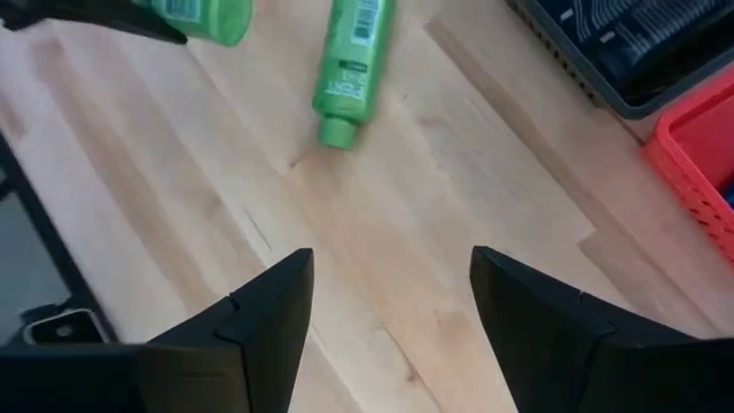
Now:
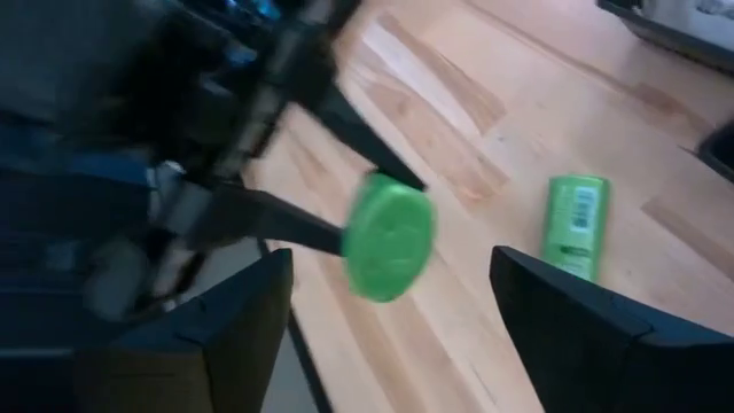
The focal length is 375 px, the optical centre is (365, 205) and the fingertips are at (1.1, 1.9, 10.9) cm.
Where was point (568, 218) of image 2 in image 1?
[350, 27]
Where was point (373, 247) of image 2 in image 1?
out of view
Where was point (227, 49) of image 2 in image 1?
out of view
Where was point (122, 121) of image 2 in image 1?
out of view
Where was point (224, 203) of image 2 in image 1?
out of view
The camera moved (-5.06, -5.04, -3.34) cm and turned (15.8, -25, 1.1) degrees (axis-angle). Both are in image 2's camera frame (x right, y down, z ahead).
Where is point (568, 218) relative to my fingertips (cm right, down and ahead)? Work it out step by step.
Match in image 1: (350, 27)
Lens distortion: small
With the camera's turn undone = (350, 27) rotated by (-15.8, 25, -1.1) degrees = (514, 133)
Parallax in y = 133 − 218 = -85 px
Pixels from centre = 133 − 205 = -72 px
Depth = (focal length × move down − pixels from centre × move ahead) / parallax = (375 × (-5.04) − (-72) × (-3.34)) / (-85) = (-1890 − 240.48) / (-85) = -2130.48 / (-85) = 25.1 cm
Right of the camera = (x − centre x) × depth / focal length = (568 − 365) × 25.1 / 375 = 13.6 cm
Down from the camera = (y − centre y) × depth / focal length = (218 − 205) × 25.1 / 375 = 0.9 cm
Offset = (right, down, depth) − fingertips = (13.6, 0.9, 25.1) − (1.1, 1.9, 10.9) = (12.5, -1.0, 14.2) cm
Between the fingers? no
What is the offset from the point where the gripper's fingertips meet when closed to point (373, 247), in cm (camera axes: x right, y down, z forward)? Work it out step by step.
Match in image 1: out of view, so can't triangulate
Depth by eye ≈ 11.5 cm
Right of the camera = (x − centre x) × depth / focal length = (373 − 365) × 11.5 / 375 = 0.2 cm
Down from the camera = (y − centre y) × depth / focal length = (247 − 205) × 11.5 / 375 = 1.3 cm
Offset = (right, down, depth) − fingertips = (0.2, 1.3, 11.5) − (1.1, 1.9, 10.9) = (-0.9, -0.6, 0.6) cm
Between the fingers? maybe
